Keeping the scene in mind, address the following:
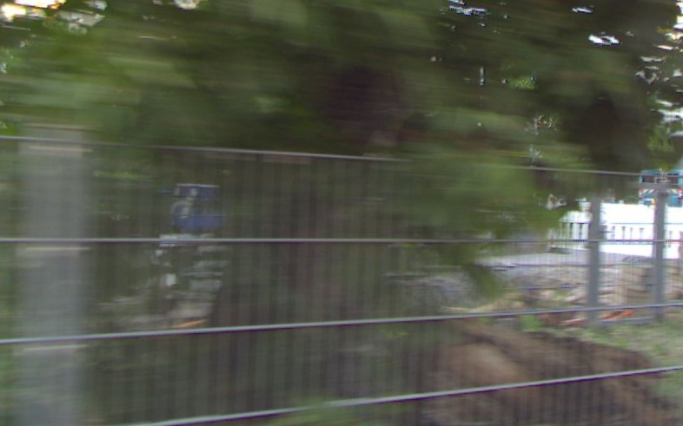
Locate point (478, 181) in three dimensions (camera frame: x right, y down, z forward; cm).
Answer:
(34, -7, 214)

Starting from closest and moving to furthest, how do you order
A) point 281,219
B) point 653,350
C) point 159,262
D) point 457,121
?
point 159,262 → point 457,121 → point 281,219 → point 653,350

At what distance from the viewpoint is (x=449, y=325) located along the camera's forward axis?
14.4 feet

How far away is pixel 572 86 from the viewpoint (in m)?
2.42

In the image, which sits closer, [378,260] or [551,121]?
[378,260]

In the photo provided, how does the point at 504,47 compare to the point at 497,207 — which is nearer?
the point at 497,207

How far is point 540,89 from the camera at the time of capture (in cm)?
246

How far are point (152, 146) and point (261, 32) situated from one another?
327 mm

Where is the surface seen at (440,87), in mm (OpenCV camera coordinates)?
(282, -348, 2464)

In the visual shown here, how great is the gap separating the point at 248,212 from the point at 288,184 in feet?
0.89

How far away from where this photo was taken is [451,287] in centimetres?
233

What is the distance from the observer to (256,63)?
90.4 inches

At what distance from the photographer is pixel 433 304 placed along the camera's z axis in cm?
241

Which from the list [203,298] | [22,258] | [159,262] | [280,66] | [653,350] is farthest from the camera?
[653,350]

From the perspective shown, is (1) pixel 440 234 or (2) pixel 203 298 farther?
(2) pixel 203 298

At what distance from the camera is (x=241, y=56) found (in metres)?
2.10

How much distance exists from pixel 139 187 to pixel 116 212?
6.7 inches

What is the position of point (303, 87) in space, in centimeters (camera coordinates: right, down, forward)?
(-10, -32, 226)

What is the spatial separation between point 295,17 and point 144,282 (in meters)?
0.83

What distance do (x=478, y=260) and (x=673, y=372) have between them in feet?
15.4

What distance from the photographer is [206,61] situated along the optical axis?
75.3 inches

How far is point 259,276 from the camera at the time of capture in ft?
10.4

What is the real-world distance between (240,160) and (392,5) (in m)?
0.55
